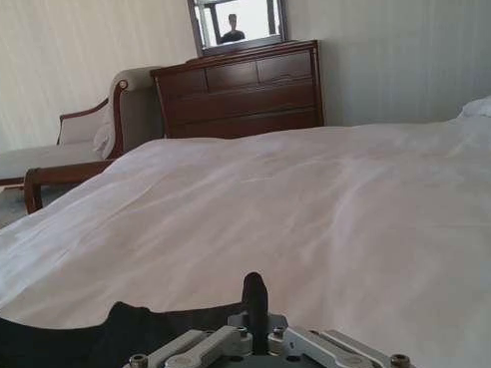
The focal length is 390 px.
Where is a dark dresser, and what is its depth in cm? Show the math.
Position in the image: (256, 90)
Opposite edges: (161, 103), (319, 81)
Apparent size = √((319 − 161)² + (103 − 81)²) = 160 px
Physical size ≈ 110.8 cm
Distance from the camera = focal length × physical size ÷ apparent size = 390 × 110.8 ÷ 160 = 270.1 cm
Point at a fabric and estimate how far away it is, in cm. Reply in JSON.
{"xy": [8, 165], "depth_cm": 308.1}
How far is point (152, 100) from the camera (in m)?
2.995
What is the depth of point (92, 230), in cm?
64.1
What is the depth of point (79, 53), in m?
3.264
